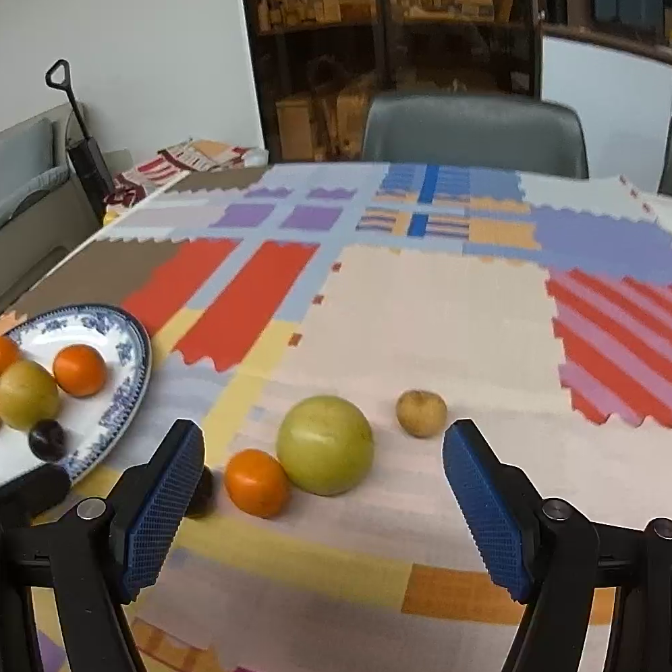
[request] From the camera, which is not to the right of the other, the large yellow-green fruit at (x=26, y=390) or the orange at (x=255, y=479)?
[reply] the large yellow-green fruit
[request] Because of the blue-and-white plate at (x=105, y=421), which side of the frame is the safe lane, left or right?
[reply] right
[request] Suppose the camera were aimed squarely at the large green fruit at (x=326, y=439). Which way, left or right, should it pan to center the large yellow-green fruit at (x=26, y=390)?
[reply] left
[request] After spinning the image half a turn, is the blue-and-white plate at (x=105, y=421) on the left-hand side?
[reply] no
